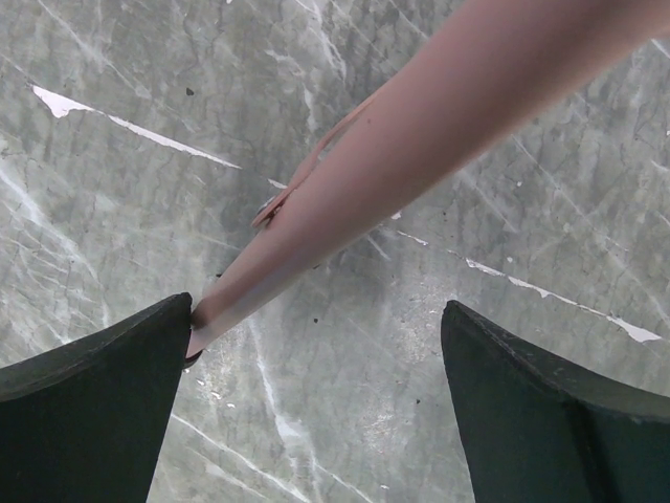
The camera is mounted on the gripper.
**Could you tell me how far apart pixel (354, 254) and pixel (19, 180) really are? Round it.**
16 centimetres

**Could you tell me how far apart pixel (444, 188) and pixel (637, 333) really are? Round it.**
13 centimetres

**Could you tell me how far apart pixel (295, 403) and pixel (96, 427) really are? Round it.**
15 centimetres

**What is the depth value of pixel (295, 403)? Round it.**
23 centimetres

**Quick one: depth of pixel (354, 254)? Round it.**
22 centimetres

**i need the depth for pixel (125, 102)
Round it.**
20 centimetres

